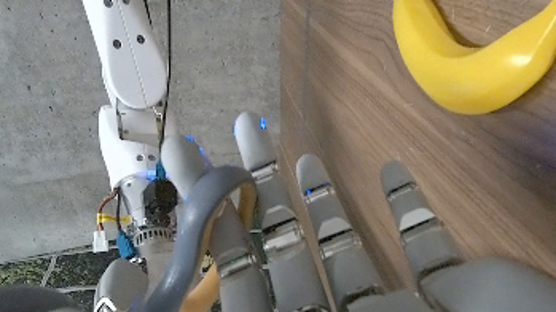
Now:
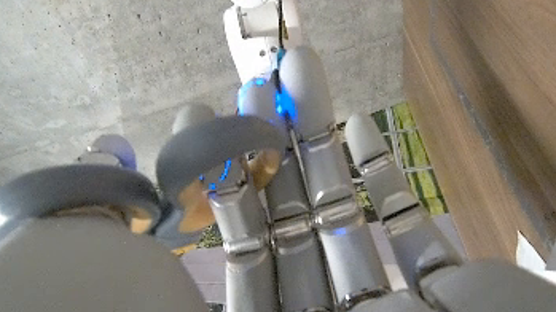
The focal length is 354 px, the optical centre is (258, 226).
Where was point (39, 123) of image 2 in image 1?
out of view
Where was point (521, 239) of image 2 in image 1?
out of view
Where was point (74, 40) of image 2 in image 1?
out of view
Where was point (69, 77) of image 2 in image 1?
out of view
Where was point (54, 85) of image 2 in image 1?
out of view
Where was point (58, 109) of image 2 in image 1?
out of view
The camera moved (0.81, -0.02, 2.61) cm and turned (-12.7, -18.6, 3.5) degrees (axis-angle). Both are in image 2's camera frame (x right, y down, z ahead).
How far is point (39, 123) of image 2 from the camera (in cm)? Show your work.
Same point in image 1: out of view, so can't triangulate
Estimated depth ~ 104.9 cm
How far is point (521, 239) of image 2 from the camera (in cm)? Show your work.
Same point in image 1: out of view, so can't triangulate
Estimated depth ~ 42.3 cm
